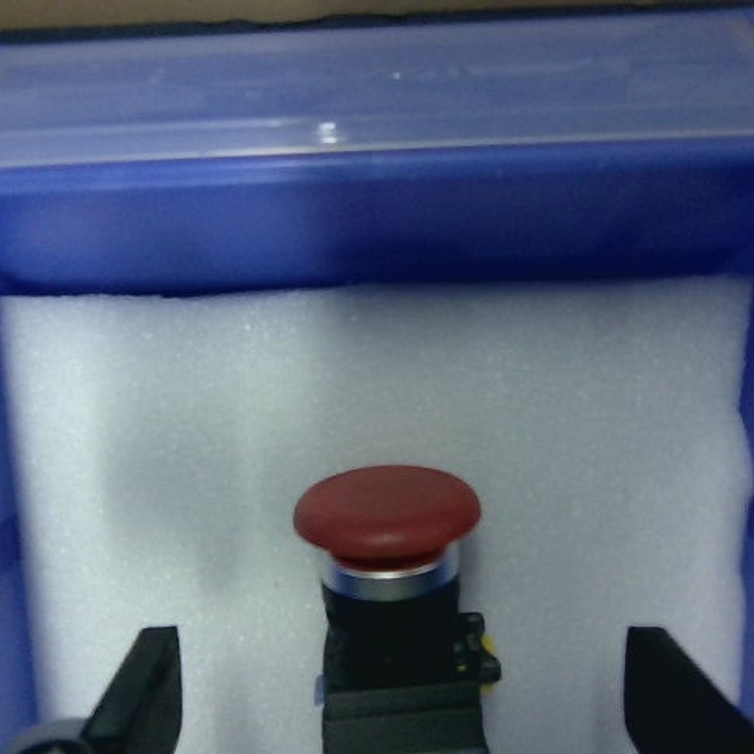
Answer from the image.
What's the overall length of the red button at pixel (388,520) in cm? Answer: 3.7 centimetres
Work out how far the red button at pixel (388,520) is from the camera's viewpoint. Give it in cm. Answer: 14.0 centimetres
